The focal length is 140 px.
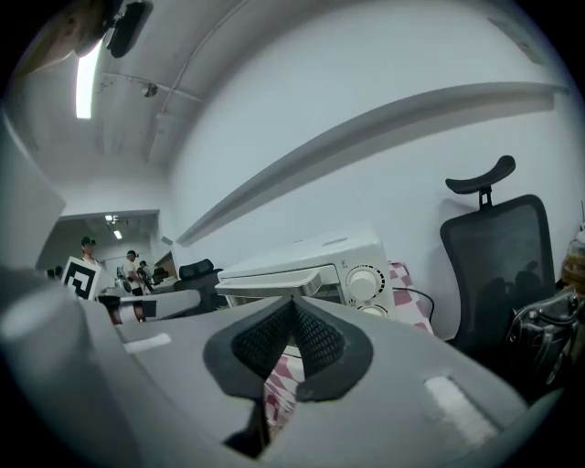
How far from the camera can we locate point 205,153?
117.7 cm

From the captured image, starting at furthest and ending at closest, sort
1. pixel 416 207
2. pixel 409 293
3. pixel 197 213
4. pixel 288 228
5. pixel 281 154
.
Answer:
pixel 197 213
pixel 288 228
pixel 281 154
pixel 416 207
pixel 409 293

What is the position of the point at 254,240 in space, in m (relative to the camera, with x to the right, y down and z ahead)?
(-0.312, 0.079, 1.101)

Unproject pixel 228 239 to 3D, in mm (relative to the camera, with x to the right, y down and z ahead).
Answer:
(-629, 87, 1289)

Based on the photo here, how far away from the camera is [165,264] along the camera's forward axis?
3.32 meters

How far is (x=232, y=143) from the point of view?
0.93 meters

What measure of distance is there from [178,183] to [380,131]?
8.011 ft

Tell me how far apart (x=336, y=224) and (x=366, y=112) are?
0.58m

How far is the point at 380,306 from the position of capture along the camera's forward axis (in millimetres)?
157

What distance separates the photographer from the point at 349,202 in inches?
27.93

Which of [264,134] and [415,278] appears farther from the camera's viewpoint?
[264,134]

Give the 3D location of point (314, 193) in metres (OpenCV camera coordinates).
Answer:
(0.131, -0.226, 0.802)

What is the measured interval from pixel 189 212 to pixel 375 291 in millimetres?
1916

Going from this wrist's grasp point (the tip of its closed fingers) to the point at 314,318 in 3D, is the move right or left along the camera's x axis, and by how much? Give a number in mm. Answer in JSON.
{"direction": "right", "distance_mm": 21}

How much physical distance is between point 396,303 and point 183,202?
2274 millimetres

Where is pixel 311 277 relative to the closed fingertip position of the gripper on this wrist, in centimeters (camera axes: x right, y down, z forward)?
(3.3, 1.3, 8.5)

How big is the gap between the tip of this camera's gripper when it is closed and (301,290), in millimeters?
70

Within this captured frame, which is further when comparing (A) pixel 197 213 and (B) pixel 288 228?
(A) pixel 197 213

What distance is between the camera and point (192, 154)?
135.9 centimetres

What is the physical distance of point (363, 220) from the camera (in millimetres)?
685

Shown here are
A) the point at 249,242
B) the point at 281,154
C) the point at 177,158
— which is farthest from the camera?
the point at 177,158

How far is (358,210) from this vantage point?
68.9 cm

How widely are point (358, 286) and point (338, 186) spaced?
67.0 cm

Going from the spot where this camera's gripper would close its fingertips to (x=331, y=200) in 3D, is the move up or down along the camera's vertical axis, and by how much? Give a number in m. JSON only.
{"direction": "up", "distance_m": 0.226}

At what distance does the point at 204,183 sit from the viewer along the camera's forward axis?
1.20 metres

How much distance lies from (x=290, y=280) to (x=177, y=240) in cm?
257.2

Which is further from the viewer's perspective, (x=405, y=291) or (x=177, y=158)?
(x=177, y=158)
